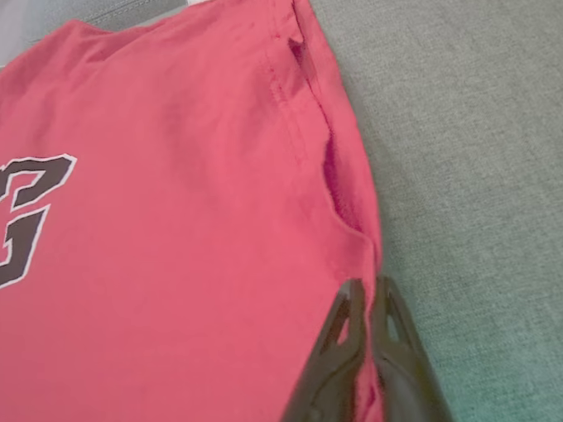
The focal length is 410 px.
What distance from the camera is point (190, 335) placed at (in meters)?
0.152

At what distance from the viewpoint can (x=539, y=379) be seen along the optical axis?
0.115 metres

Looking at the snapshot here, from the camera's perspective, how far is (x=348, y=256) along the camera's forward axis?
136 mm

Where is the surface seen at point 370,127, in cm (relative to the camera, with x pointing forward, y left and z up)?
(19.4, -4.2, 4.0)

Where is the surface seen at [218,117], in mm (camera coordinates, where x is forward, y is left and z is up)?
(216, 30, 45)

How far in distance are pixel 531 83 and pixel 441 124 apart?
47 millimetres

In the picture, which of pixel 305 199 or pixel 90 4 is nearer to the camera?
pixel 305 199

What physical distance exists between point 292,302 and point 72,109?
0.204m

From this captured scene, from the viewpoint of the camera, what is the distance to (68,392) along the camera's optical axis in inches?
6.15

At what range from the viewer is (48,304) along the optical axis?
0.184m

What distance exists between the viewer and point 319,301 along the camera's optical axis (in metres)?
0.137

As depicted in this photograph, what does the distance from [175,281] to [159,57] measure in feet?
0.539

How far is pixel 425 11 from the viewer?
23.2cm

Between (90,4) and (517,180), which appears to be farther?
(90,4)

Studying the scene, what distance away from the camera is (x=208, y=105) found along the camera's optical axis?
0.746ft

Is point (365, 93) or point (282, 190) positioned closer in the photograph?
point (282, 190)

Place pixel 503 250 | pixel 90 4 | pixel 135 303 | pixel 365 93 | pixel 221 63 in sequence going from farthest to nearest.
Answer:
pixel 90 4 → pixel 221 63 → pixel 365 93 → pixel 135 303 → pixel 503 250

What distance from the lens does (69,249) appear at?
7.81 inches

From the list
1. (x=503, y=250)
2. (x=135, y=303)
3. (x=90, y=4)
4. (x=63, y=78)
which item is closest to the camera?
(x=503, y=250)

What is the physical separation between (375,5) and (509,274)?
188mm

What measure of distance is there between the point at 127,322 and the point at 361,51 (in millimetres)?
176

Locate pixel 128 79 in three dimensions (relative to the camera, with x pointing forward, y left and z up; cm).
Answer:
(26.8, 8.7, 7.5)
